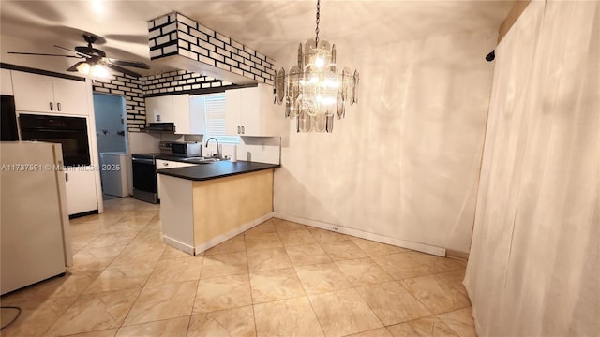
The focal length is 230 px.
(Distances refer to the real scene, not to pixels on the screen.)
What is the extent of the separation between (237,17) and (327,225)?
8.95ft

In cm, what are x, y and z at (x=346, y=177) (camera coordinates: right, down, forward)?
(64, 12, 311)

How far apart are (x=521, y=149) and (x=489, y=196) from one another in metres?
0.59

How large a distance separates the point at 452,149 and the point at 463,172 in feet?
0.92

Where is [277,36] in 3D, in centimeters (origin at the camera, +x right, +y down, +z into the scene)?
(-25, -150, 257)

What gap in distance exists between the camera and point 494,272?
4.58 ft

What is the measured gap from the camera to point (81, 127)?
11.5 feet

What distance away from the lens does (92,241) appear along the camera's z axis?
277cm

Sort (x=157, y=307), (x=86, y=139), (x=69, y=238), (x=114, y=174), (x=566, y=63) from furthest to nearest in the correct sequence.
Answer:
(x=114, y=174)
(x=86, y=139)
(x=69, y=238)
(x=157, y=307)
(x=566, y=63)

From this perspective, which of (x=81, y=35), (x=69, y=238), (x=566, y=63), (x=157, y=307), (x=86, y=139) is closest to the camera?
(x=566, y=63)

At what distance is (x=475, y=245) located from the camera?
1938mm

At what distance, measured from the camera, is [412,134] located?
8.71ft

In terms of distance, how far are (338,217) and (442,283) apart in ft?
4.56

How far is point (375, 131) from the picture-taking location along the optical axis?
2.85m

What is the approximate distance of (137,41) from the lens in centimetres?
280

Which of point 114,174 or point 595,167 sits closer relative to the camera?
point 595,167

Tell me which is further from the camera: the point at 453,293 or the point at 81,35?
the point at 81,35

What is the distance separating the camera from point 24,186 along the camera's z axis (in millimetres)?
1865

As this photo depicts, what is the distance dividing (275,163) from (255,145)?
48cm

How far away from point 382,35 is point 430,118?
1063mm

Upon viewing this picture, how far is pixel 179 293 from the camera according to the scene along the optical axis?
1910mm

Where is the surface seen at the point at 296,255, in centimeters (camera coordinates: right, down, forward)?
(-4, 99, 258)
